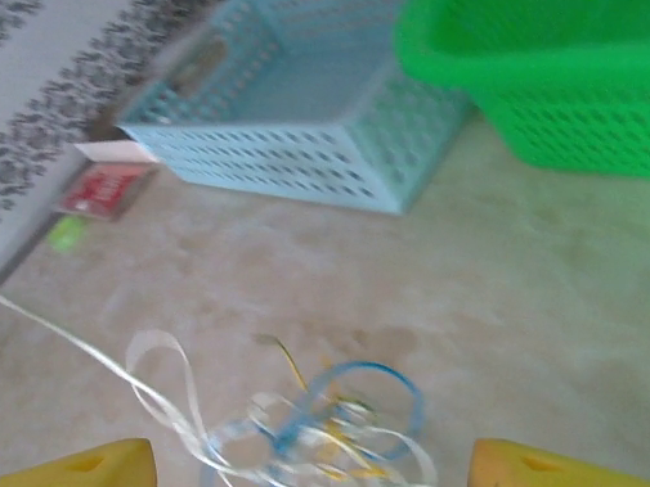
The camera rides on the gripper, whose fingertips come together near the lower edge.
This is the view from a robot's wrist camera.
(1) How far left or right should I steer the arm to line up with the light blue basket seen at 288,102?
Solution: Left 1.9 cm.
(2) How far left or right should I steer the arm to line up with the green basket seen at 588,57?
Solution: Right 9.4 cm.
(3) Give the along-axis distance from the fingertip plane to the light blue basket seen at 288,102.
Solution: About 43.7 cm.
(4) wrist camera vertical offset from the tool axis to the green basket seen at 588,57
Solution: Up 6.5 cm.
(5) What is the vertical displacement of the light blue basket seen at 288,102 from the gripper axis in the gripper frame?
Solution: Up 1.0 cm.
